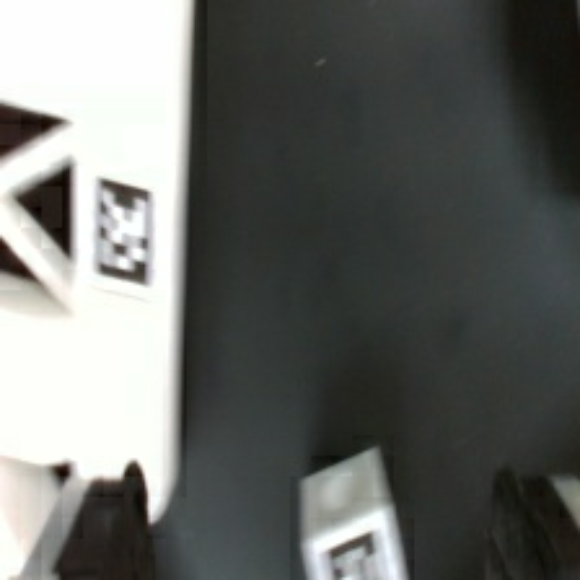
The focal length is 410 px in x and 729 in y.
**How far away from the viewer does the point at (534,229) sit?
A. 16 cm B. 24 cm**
A.

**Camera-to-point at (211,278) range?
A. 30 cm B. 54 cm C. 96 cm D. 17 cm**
D.

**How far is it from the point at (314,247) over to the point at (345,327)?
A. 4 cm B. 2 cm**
B.

